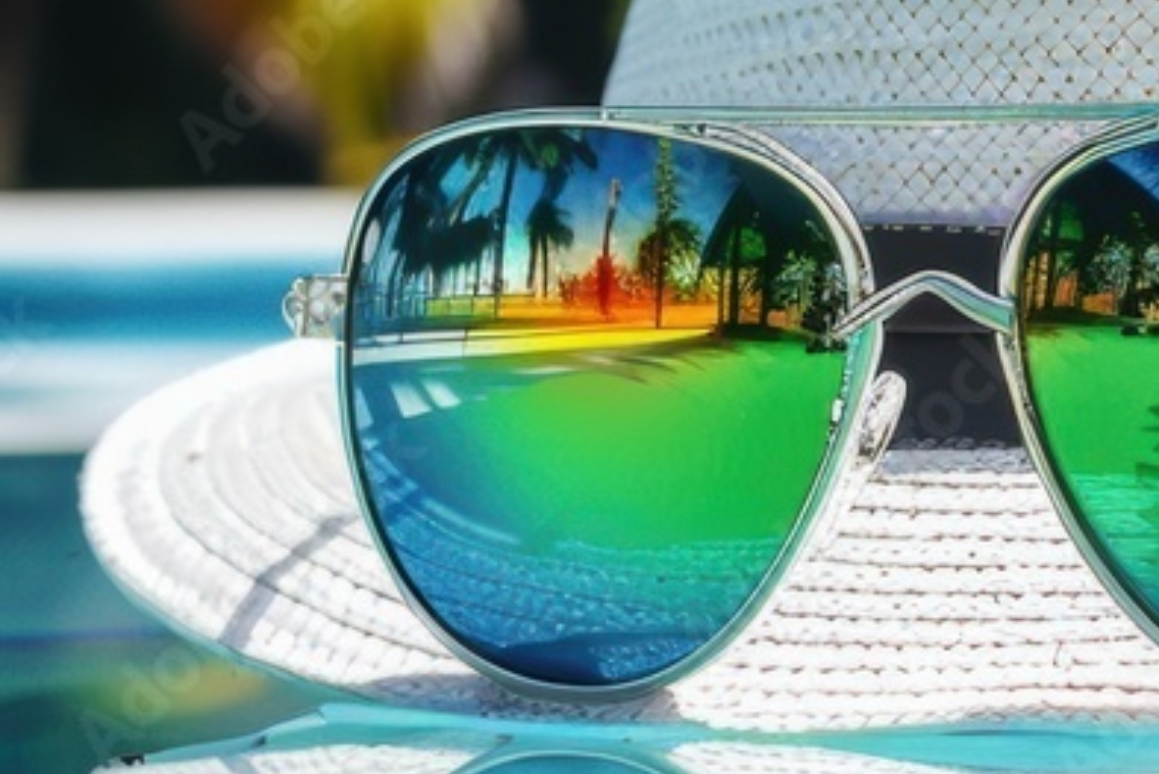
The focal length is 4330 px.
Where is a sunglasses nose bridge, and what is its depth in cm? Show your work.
Location: (942, 292)
Edges: (833, 325), (1007, 301)
Span in pixels = √((1007 - 833)² + (325 - 301)²) = 176 px
True span ≈ 1.7 cm
Distance = focal length × true span / span in pixels = 4330 × 1.7 / 176 = 41.8 cm
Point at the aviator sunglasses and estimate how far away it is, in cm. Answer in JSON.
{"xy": [1145, 339], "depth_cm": 42.4}
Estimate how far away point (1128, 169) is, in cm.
42.5
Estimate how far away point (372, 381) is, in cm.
44.7
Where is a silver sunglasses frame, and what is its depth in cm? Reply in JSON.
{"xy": [992, 310], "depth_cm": 43.1}
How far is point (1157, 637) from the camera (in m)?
0.421
